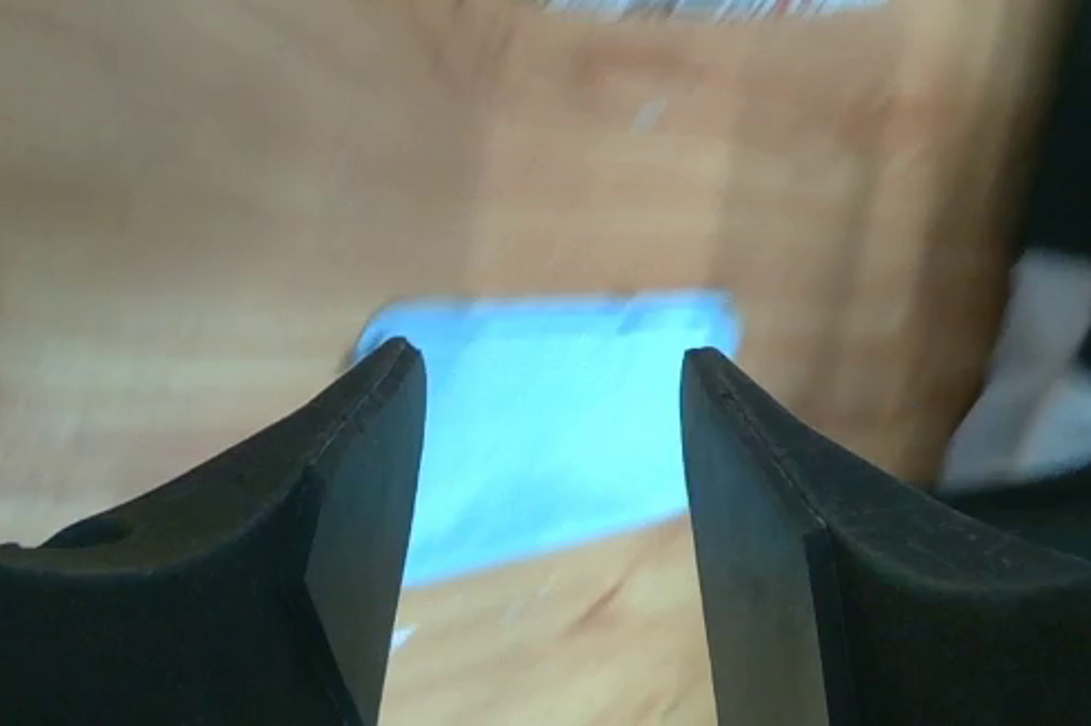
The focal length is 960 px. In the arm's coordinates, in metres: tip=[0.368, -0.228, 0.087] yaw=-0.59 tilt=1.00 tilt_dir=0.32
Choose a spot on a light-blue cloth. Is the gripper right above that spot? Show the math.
Light-blue cloth: pixel (549, 440)
Where the gripper would land: (310, 286)
Offset right in the image: about 0.070 m
Offset up in the image: about -0.051 m
Image right, in the arm's axes = (cos(yaw), sin(yaw)) = (cos(-0.59), sin(-0.59)) = (0.831, -0.556)
Image up, in the arm's axes = (-sin(yaw), cos(yaw)) = (0.556, 0.831)
Move = offset right * image right + offset up * image up = 0.070 * (0.831, -0.556) + (-0.051) * (0.556, 0.831) = (0.030, -0.081) m
Goal = tip + move = (0.368, -0.228) + (0.030, -0.081) = (0.398, -0.309) m
Length of the move = sqrt(0.030^2 + (-0.081)^2) = 0.086 m
Lined up (within 0.02 m)? 0.086 >= 0.02, so no
